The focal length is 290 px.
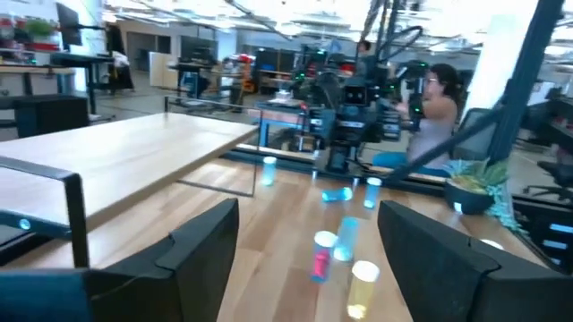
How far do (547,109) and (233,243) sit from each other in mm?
1003

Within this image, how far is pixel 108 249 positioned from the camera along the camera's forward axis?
14.81 inches

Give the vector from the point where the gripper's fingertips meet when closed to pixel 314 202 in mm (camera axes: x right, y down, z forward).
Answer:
(44, 62, 490)

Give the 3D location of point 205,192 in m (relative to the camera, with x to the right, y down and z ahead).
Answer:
(-0.167, 0.059, 0.583)

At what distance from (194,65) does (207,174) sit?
170.66 inches

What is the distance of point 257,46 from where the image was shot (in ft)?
14.19

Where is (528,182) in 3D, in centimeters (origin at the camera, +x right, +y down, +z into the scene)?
(269.6, 20.8, 321.8)

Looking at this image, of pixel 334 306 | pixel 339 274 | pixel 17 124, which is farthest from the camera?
pixel 17 124

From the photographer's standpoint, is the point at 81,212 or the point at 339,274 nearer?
the point at 81,212

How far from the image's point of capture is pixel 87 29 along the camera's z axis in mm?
3860

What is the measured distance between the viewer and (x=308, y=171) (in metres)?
0.77

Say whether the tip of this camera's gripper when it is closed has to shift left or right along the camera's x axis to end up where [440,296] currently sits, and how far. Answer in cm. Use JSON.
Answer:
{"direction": "right", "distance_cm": 2.8}

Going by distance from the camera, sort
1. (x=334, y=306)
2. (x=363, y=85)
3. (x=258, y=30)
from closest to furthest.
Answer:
1. (x=334, y=306)
2. (x=363, y=85)
3. (x=258, y=30)

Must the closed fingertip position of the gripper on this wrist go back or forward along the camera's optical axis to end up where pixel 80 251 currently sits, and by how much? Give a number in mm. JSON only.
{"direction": "forward", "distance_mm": 76}

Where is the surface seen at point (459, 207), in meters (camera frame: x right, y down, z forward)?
(0.373, 0.097, 0.627)

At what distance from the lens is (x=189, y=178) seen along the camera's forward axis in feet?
2.11

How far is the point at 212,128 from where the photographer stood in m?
0.49

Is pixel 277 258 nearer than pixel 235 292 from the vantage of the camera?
No

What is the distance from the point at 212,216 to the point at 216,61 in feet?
15.75

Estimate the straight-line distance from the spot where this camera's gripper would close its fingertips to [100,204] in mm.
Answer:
177

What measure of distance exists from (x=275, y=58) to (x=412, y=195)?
4.01m

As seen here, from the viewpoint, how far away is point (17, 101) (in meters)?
2.66

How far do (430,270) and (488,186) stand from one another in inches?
25.84

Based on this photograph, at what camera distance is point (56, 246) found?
36.8 centimetres

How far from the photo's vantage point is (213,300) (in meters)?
0.08

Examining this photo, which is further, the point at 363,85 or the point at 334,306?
the point at 363,85

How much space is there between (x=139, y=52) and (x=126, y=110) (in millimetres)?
1141
